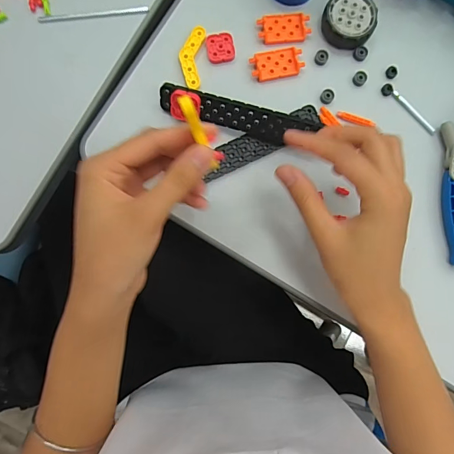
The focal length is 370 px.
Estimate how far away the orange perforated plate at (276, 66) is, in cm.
34.4
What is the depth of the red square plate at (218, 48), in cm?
34.4
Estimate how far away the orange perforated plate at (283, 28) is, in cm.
34.7
